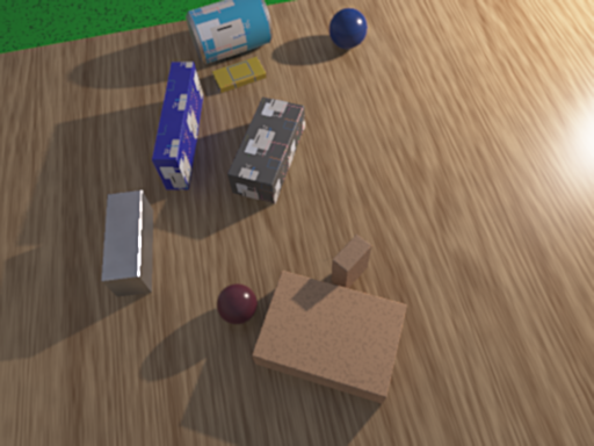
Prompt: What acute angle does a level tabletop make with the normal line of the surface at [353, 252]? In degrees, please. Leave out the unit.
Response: 89

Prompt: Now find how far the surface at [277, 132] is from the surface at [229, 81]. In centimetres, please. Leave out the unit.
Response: 14.7

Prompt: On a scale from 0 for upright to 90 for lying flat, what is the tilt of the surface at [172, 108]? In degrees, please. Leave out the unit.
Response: 90

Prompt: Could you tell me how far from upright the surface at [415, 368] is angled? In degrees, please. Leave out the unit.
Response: 90

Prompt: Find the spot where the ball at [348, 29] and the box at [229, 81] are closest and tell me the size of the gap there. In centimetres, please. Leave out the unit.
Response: 11.0

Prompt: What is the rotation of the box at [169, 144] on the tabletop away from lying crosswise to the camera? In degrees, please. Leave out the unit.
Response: 89

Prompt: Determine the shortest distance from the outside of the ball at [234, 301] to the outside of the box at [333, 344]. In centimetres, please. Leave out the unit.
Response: 1.5

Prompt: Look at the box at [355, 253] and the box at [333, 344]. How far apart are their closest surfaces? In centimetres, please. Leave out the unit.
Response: 0.9

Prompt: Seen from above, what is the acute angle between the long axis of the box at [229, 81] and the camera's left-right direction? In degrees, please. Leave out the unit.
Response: 23

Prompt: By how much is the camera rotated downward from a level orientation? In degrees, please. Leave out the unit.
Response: 61

